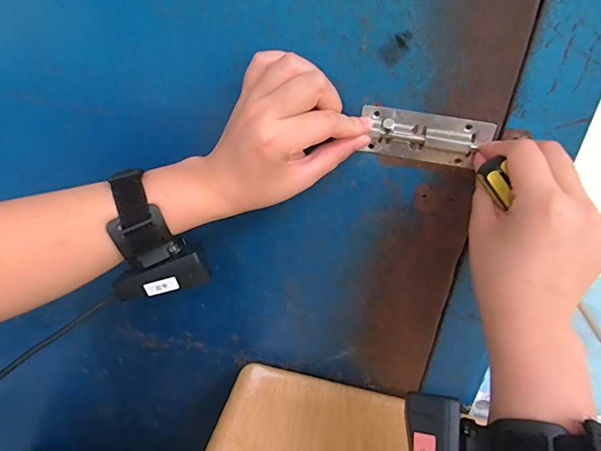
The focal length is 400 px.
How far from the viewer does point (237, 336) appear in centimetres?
41.1

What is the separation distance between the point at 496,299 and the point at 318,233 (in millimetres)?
150

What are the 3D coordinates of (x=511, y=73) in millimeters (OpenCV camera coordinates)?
(135, -97, 258)

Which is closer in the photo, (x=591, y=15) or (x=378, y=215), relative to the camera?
(x=591, y=15)

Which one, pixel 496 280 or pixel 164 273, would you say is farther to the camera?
pixel 164 273

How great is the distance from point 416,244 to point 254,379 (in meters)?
0.203

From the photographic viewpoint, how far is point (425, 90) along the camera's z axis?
274 mm

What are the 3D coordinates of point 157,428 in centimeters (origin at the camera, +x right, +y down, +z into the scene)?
(-17.7, 25.1, 49.9)

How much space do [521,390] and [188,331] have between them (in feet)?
1.039

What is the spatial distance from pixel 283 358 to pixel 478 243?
24.2cm

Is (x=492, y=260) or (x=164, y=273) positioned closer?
(x=492, y=260)

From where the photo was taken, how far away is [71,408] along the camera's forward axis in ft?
1.782

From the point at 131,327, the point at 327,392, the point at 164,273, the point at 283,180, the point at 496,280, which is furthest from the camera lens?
the point at 131,327

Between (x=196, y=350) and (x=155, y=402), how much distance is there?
0.364ft

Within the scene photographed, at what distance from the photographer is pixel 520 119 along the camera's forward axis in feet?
0.891

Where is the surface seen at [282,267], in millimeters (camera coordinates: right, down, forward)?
(-17, 38, 364)

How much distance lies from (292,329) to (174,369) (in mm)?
157

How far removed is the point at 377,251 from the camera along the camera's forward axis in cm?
33.7

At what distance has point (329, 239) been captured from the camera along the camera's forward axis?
1.116 feet

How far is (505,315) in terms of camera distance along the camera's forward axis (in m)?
0.227

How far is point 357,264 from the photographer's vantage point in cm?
34.7

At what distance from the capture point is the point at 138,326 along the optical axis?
435 mm

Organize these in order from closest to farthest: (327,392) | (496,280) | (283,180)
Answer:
(496,280) → (283,180) → (327,392)
